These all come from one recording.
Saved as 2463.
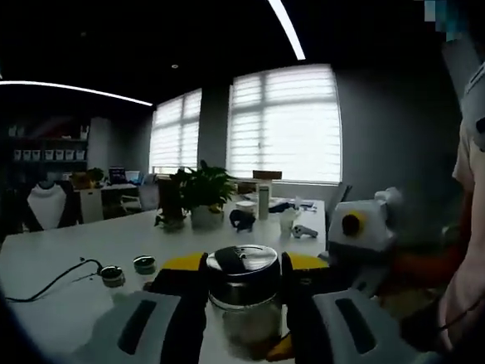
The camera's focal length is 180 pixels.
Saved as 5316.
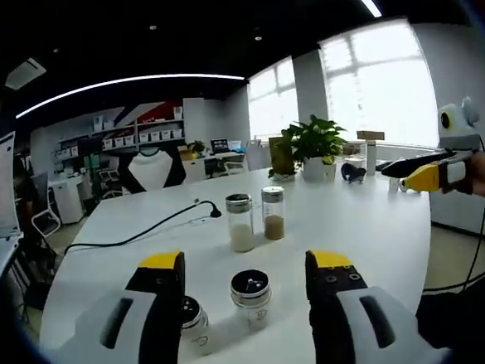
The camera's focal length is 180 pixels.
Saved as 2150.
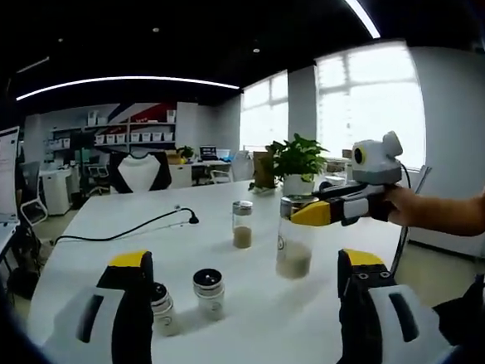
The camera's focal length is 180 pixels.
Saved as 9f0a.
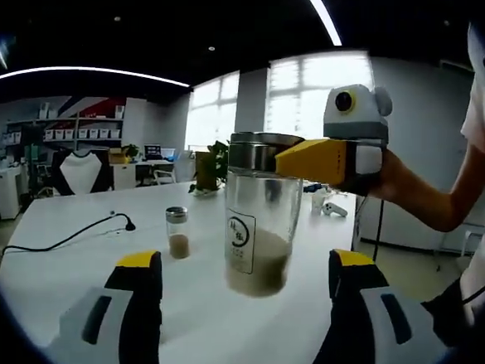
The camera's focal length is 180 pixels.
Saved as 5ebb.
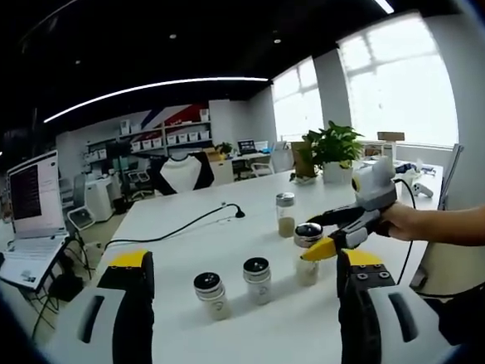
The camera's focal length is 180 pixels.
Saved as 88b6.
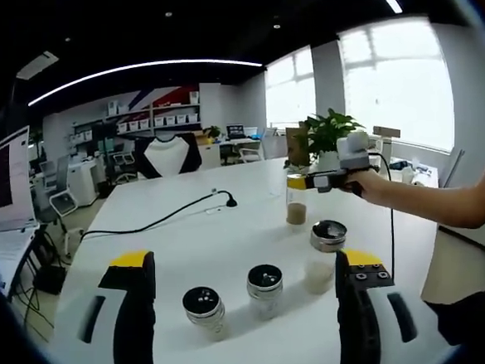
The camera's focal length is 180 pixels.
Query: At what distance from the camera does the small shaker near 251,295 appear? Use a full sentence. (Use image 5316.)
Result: The image puts the small shaker near 251,295 at a depth of 0.15 m.
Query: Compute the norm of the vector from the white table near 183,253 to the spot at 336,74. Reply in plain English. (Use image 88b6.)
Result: Straight-line distance, the white table near 183,253 to the spot at 336,74: 3.00 m.
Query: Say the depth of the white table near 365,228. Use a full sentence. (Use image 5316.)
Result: The estimated depth of the white table near 365,228 from the camera is 0.37 m.
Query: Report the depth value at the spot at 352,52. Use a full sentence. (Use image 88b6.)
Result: The distance from the camera to the spot at 352,52 comes out to 1.68 m.
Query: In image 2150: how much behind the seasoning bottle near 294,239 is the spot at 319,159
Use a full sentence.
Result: The offset in depth of the spot at 319,159 relative to the seasoning bottle near 294,239 is 0.75 m.
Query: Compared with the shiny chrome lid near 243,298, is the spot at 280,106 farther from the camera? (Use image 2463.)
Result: yes
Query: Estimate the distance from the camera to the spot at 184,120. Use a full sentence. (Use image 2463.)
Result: Seen from the camera, the spot at 184,120 lies at a depth of 3.24 m.
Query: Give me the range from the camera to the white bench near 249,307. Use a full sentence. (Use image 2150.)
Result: Relative to the camera, the white bench near 249,307 sits at a depth of 0.25 m.
